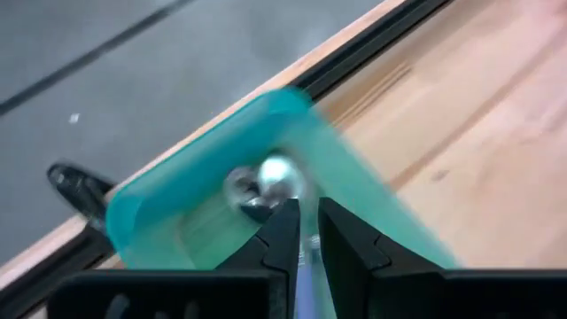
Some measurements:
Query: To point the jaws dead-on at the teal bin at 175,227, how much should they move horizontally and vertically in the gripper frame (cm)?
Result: 8.9cm left, 5.9cm down.
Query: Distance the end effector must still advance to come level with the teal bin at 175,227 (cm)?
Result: 8.1cm.
